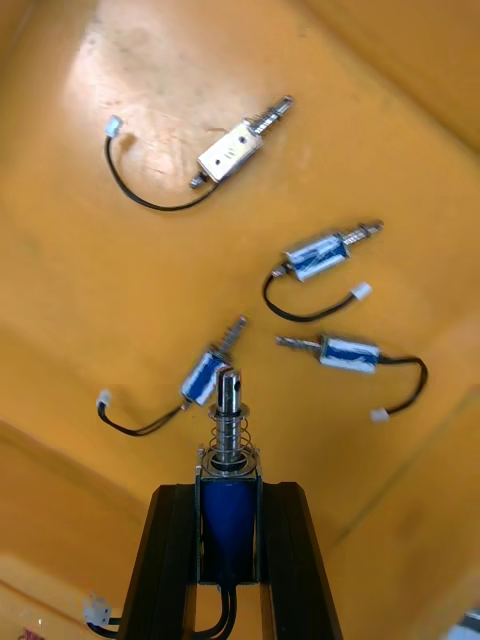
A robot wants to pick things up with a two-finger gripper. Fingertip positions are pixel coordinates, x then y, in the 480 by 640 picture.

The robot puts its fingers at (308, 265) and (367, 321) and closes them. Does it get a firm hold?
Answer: Yes

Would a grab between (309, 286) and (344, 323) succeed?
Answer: Yes

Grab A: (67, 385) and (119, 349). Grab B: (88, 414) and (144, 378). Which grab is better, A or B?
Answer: B

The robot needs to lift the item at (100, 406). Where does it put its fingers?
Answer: [[103, 433], [144, 399]]

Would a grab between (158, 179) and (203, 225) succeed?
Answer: No

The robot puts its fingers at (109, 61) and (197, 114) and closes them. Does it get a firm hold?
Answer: No

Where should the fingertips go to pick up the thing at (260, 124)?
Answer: [[217, 113], [266, 174]]

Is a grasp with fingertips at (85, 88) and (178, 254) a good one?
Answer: Yes

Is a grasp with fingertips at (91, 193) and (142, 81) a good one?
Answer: No

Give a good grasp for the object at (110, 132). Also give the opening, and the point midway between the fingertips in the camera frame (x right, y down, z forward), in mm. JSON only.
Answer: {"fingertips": [[96, 88], [144, 250]], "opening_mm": 78, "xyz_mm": [-53, -67, 192]}

